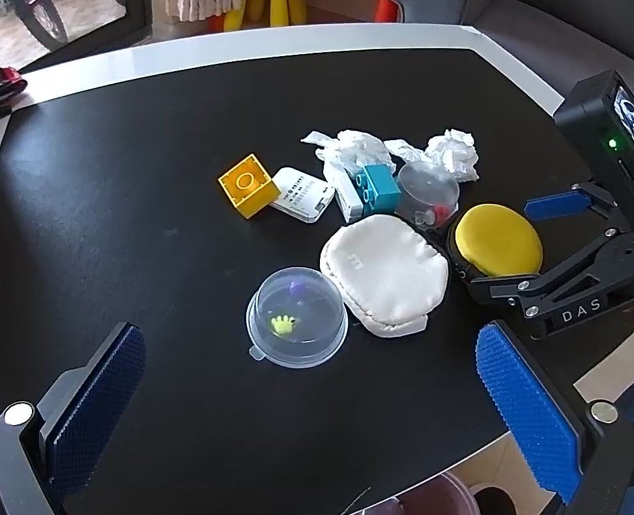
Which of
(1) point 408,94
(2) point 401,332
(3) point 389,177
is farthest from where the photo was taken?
(1) point 408,94

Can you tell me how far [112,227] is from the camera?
269 millimetres

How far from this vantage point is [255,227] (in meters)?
0.283

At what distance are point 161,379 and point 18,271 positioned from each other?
0.142 metres

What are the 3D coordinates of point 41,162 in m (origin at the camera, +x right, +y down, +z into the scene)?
(-0.256, -0.081, 0.300)

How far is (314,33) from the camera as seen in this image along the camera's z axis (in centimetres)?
48.9

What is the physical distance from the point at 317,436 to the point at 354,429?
0.067ft

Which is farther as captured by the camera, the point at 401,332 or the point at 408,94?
the point at 408,94

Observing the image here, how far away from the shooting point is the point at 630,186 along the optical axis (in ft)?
0.471

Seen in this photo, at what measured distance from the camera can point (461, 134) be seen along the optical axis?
0.331m

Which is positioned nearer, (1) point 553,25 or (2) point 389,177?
(2) point 389,177

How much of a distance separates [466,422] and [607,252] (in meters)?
0.126

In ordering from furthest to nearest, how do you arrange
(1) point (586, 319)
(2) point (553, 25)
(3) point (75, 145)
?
1. (2) point (553, 25)
2. (3) point (75, 145)
3. (1) point (586, 319)

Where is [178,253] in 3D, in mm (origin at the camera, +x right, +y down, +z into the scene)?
(-95, -1, 263)

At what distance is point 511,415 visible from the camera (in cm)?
9.1

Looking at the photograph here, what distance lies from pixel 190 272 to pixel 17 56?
173.7cm

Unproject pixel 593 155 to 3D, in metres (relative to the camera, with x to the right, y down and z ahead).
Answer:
(0.129, -0.044, 0.150)

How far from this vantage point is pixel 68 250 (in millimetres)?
252

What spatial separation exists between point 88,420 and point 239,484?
0.442 feet

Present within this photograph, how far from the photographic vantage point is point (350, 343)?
240 millimetres

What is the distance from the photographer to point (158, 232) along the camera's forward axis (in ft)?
0.891

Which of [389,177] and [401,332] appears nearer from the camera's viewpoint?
[401,332]

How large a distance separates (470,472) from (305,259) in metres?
0.567
